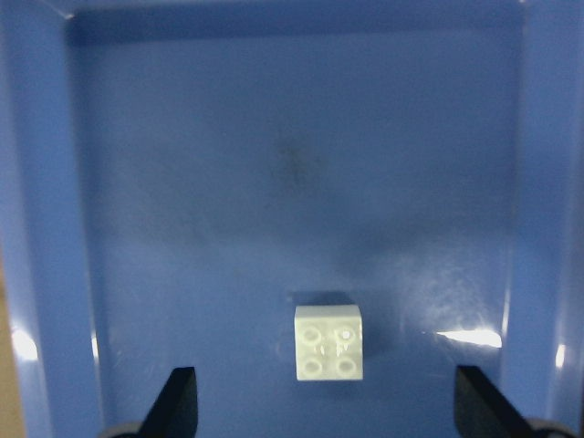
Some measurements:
Relative to the camera, point x=22, y=267 sits at a depth of 19.3 cm.
Point x=396, y=319 lies at roughly 21.6 cm from the camera.
Of point x=277, y=230 and point x=463, y=392, the more distant from the viewpoint is point x=277, y=230.
Measured from the camera, point x=169, y=254 is 22.0 cm away.
Point x=474, y=297 appears at a camera distance of 21.2 cm.
From point x=463, y=392 to point x=474, y=297 it is 8.4 cm.
